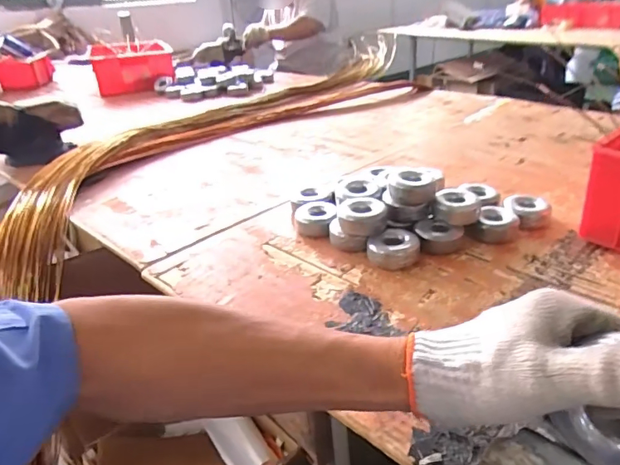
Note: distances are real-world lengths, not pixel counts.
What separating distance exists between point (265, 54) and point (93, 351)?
2.315 m

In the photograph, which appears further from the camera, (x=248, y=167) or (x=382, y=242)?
(x=248, y=167)

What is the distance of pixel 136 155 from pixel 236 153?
0.770ft

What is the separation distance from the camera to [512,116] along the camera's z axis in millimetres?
1219

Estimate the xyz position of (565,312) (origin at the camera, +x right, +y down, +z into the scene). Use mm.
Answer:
(143, 45, 259)

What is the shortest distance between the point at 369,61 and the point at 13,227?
1.359m

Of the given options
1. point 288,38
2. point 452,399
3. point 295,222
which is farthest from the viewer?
point 288,38

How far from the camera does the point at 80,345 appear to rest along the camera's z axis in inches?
12.13

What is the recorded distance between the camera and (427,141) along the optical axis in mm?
1143

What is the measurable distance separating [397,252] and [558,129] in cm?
72.7

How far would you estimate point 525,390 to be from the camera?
239 millimetres

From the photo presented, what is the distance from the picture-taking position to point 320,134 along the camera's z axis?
1.284 meters

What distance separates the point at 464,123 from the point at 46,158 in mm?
1069

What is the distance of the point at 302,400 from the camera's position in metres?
0.308

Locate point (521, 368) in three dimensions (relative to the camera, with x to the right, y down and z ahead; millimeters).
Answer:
(110, 71, 244)

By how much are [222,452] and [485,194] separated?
711mm

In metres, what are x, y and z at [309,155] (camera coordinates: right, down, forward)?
(-0.001, -0.183, 1.147)

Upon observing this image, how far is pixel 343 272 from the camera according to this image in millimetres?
679

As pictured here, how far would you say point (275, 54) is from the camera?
2363mm

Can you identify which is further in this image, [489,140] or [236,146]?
[236,146]

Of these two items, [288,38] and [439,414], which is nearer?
[439,414]

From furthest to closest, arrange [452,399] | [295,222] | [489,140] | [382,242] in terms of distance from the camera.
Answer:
1. [489,140]
2. [295,222]
3. [382,242]
4. [452,399]

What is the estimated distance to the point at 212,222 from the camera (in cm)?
85.7
